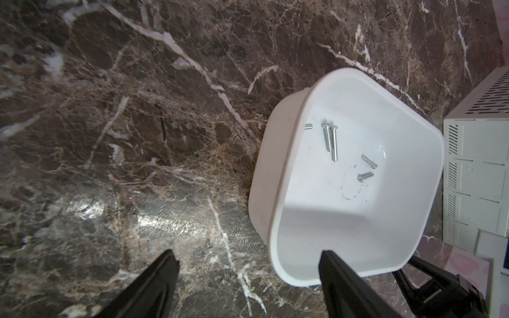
Looking down the gripper's axis, the fingertips are behind the screw at (326, 126) by 139 mm.
Lining my fingers up with the screw at (326, 126) takes a sideways move of 89 mm right.
